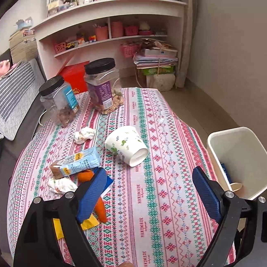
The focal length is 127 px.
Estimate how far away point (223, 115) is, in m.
0.72
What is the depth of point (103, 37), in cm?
73.6
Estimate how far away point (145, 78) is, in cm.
92.6
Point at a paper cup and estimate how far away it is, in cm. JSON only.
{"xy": [127, 144], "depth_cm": 25.9}
